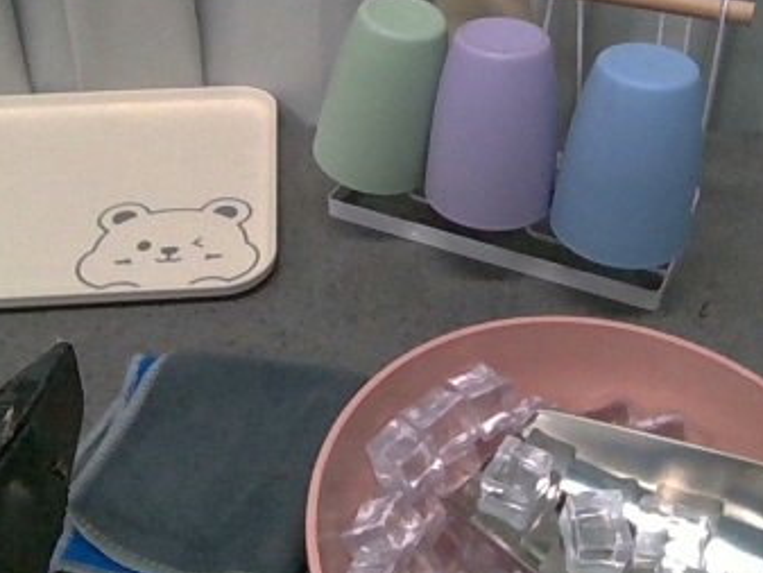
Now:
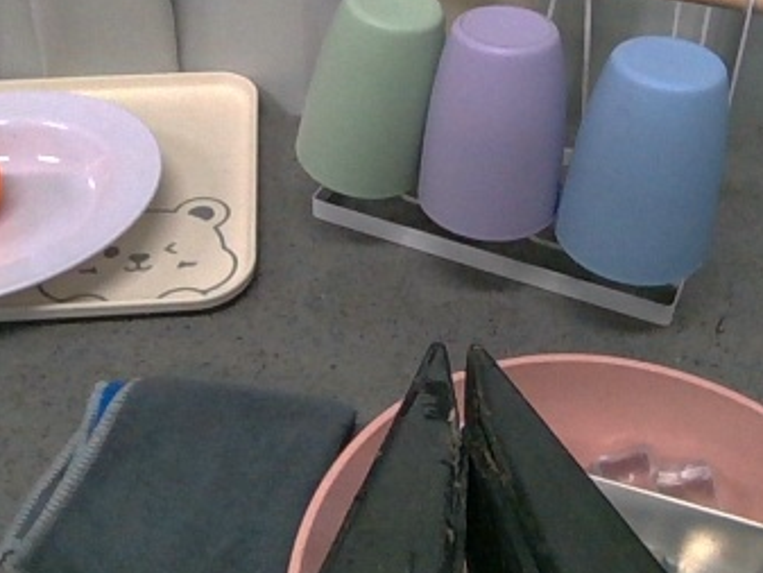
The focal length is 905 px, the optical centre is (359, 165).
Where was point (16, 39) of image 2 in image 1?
[54, 53]
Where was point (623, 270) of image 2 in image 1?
[609, 254]
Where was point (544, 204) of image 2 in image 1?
[539, 198]
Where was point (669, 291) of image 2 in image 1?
[654, 277]
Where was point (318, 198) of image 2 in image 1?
[333, 198]
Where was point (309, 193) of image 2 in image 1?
[324, 195]
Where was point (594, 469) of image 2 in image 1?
[578, 415]
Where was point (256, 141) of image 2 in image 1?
[276, 148]
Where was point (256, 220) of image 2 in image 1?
[276, 219]
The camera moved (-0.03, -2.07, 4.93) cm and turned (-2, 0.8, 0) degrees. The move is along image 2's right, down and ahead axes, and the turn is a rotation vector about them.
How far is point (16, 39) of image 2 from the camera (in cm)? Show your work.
Same point in image 1: (54, 53)
Lens distortion: small
Without the rotation = (54, 53) rotated by (2, -0.8, 0) degrees = (38, 20)
Disparity in x = 38 - 16 = 22 px
Pixels from centre = 38 - 359 = -321 px
Depth = (focal length * move right - pixels from centre * move ahead) / disparity = (905 * (-0.03) - (-321) * 4.93) / 22 = (-27.15 - (-1582.53)) / 22 = 1555.38 / 22 = 70.7 cm
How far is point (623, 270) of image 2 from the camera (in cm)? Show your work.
Same point in image 1: (609, 254)
Lens distortion: small
Without the rotation = (609, 254) rotated by (2, -0.8, 0) degrees = (595, 222)
Disparity in y = 222 - 270 = -48 px
Pixels from centre = 222 - 165 = 57 px
Depth = (focal length * move down - pixels from centre * move ahead) / disparity = (905 * (-2.07) - 57 * 4.93) / (-48) = (-1873.35 - 281.01) / (-48) = -2154.36 / (-48) = 44.9 cm
